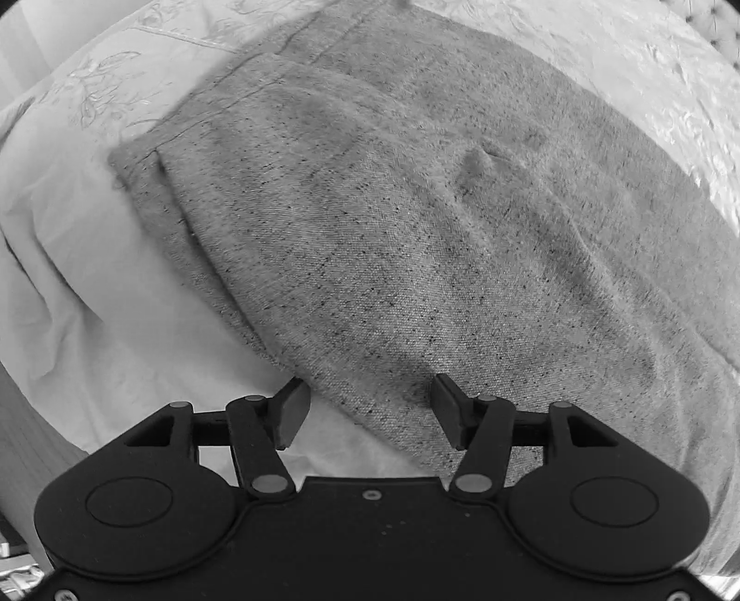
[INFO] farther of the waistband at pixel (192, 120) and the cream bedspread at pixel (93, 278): waistband
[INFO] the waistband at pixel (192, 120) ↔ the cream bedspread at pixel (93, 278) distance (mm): 124
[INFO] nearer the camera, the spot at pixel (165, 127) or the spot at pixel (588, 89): spot at pixel (165, 127)
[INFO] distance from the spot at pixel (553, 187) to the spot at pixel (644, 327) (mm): 115
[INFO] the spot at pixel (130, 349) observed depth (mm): 152
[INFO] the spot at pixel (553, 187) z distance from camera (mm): 212
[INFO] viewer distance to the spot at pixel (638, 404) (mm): 163
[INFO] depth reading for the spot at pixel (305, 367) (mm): 148
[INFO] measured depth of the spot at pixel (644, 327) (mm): 168
